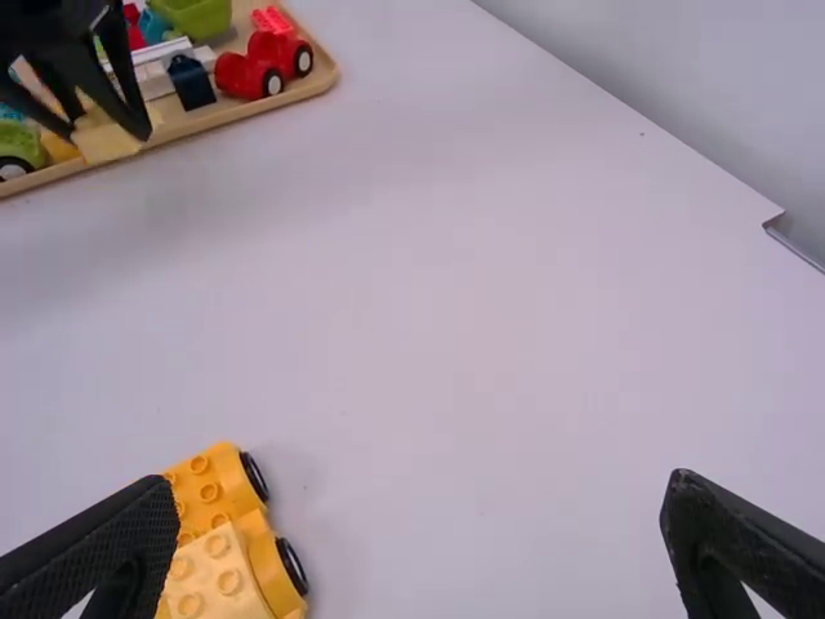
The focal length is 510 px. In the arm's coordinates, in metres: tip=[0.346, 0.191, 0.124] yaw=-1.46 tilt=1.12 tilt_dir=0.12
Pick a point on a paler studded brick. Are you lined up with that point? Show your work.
Paler studded brick: pixel (221, 573)
Spot straight below the gripper: below the image
Error right in the image: about -0.082 m
Error up in the image: about 0.012 m
Image right, in the arm's axes = (cos(yaw), sin(yaw)) = (cos(-1.46), sin(-1.46)) = (0.111, -0.994)
Image up, in the arm's axes = (-sin(yaw), cos(yaw)) = (0.994, 0.111)
Move = error right * image right + error up * image up = -0.082 * (0.111, -0.994) + 0.012 * (0.994, 0.111) = (0.003, 0.083) m
New position = tip + move = (0.346, 0.191) + (0.003, 0.083) = (0.349, 0.274) m
Length of the move = sqrt(0.003^2 + 0.083^2) = 0.083 m
Lined up (within 0.02 m)? 0.083 >= 0.02, so no
